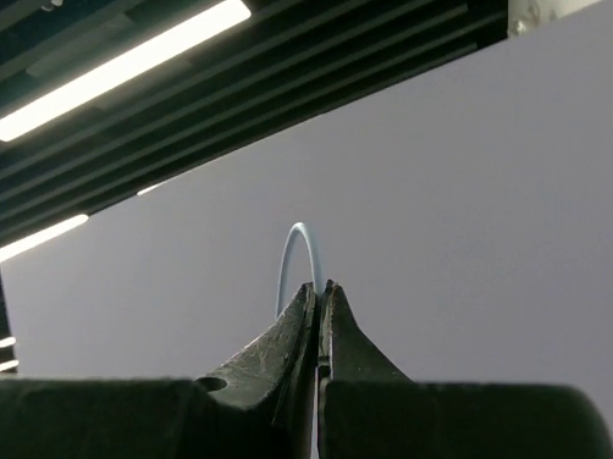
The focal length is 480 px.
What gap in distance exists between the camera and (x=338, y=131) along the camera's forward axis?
26.29 inches

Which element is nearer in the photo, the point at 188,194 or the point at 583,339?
the point at 583,339

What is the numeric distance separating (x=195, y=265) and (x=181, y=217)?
7.5 centimetres

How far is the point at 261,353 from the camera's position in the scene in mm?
91

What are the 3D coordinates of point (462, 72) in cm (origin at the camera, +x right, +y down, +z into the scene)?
(20.8, -21.0, 63.0)

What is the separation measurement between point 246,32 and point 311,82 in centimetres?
31.4

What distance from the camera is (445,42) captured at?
1.722m

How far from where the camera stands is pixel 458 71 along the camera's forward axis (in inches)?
24.86

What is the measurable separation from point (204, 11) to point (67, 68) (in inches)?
18.15

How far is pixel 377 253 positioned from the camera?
0.634m

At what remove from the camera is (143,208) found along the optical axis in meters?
0.744

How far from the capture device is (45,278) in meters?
0.779

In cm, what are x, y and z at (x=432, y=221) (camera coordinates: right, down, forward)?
(16.5, -1.0, 61.9)

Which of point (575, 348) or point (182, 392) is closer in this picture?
point (182, 392)

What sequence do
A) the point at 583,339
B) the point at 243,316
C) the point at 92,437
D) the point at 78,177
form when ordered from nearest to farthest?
1. the point at 92,437
2. the point at 583,339
3. the point at 243,316
4. the point at 78,177

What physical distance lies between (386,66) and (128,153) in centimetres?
105.2

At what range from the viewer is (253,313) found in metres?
0.674
